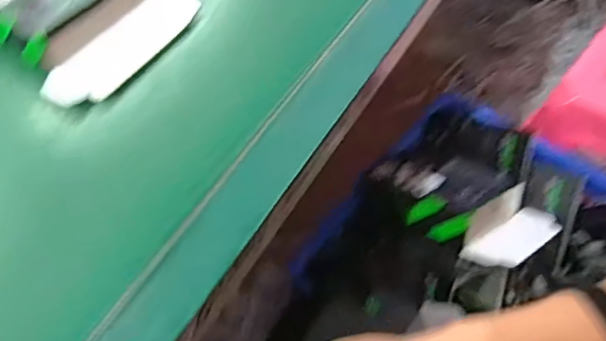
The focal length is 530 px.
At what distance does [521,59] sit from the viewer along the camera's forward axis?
168.1 cm

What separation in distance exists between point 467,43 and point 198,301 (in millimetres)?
1578

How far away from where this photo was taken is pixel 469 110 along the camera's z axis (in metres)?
0.945

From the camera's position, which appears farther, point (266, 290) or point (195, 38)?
point (266, 290)

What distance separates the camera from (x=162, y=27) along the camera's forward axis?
1.912 feet

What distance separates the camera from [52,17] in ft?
1.786

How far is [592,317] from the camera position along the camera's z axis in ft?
1.060

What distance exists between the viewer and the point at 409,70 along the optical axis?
1858mm

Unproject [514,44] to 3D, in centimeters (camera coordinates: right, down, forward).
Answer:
(64.1, -38.7, 167.9)

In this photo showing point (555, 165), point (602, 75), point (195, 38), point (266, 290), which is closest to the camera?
point (195, 38)

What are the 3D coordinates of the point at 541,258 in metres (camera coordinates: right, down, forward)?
(0.371, 0.136, 0.883)

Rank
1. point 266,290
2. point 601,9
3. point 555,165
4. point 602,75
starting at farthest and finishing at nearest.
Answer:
1. point 601,9
2. point 266,290
3. point 602,75
4. point 555,165

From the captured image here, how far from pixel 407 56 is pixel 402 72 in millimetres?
56

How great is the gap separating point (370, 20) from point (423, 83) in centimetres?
124.5

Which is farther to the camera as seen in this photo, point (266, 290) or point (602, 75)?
point (266, 290)

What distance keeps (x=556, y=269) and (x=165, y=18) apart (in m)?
0.712

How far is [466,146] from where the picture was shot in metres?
0.920

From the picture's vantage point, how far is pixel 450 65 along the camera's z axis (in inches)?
68.26

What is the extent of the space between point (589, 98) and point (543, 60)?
726 mm

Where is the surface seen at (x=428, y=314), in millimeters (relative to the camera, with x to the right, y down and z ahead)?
(155, 180, 699)

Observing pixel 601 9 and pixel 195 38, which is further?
pixel 601 9

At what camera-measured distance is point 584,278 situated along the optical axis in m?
0.928

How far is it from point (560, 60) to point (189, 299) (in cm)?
148.9
